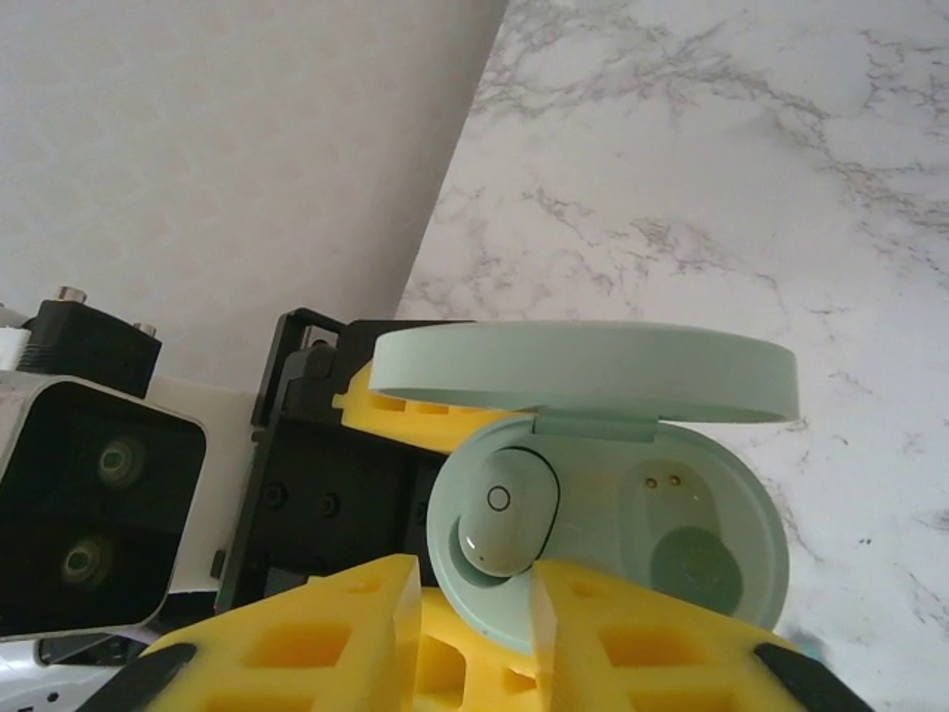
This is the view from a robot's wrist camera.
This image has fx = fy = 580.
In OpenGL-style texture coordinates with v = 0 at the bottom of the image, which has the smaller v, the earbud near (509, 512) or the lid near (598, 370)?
The earbud.

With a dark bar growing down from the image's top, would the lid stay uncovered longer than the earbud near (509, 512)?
No.

